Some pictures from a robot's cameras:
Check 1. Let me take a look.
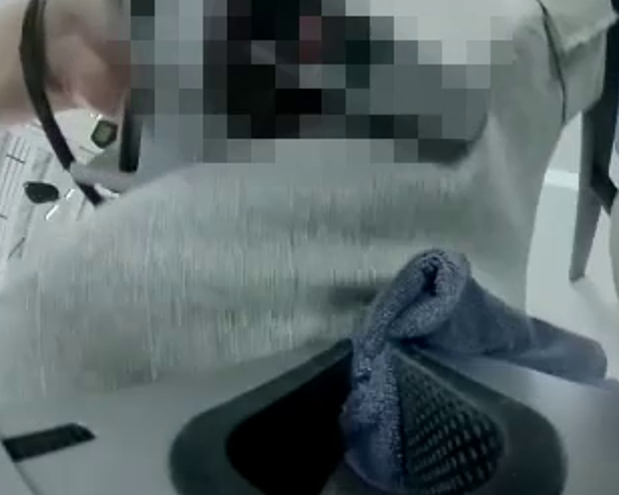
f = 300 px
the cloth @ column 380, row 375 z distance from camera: 0.100 m.
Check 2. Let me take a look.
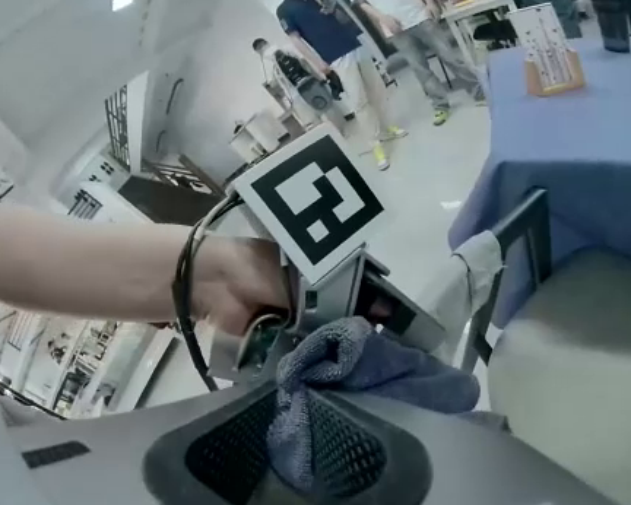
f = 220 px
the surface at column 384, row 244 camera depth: 1.222 m.
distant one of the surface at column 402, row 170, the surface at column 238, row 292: The surface at column 402, row 170.
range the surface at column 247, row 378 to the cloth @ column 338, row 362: 0.074 m.
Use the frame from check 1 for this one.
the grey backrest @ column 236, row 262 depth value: 0.093 m.
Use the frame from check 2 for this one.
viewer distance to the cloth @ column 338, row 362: 0.094 m.
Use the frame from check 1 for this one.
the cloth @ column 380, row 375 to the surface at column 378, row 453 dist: 0.027 m.
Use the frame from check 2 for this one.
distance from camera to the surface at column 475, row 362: 0.384 m.
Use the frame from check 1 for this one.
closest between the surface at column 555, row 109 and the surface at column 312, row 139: The surface at column 312, row 139.
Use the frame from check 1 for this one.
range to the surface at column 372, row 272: 0.108 m.
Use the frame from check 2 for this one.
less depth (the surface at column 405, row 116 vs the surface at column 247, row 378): The surface at column 247, row 378.
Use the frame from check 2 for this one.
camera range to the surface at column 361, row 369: 0.095 m.
